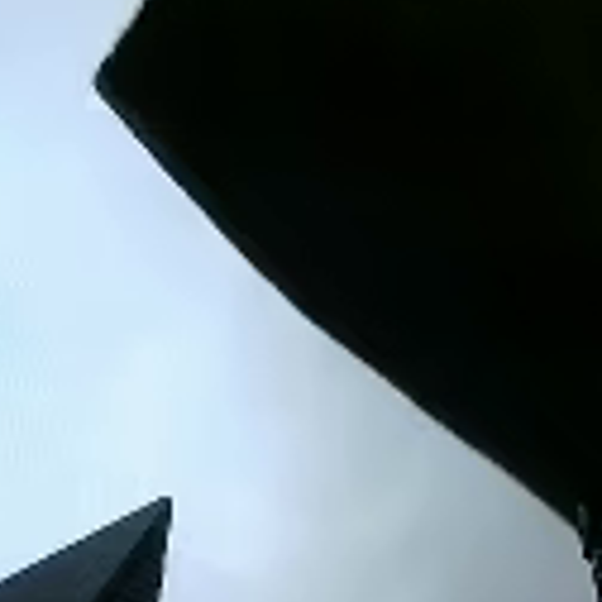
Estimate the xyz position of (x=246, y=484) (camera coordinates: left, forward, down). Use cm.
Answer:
(1.0, 20.2, 3.2)

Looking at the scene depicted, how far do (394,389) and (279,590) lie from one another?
4.2 cm

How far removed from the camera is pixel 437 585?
213 mm

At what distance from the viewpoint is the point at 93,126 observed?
0.640 feet

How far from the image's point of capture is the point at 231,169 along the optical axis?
8.00 inches

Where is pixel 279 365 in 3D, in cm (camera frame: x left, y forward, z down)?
(0.4, 20.4, 1.2)

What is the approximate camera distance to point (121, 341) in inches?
7.70

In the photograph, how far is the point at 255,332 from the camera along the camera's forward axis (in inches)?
8.00

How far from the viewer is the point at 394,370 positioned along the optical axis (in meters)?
0.211

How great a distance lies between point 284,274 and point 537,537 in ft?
0.237

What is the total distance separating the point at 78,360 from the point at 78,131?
0.126 ft

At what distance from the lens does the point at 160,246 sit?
0.198 metres

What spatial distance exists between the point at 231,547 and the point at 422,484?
3.8cm

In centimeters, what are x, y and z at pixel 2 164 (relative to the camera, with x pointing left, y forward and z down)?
(4.9, 19.0, -2.2)

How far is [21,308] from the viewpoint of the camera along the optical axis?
0.625ft

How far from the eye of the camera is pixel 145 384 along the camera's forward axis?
0.645ft

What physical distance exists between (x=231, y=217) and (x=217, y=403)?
3.3 centimetres
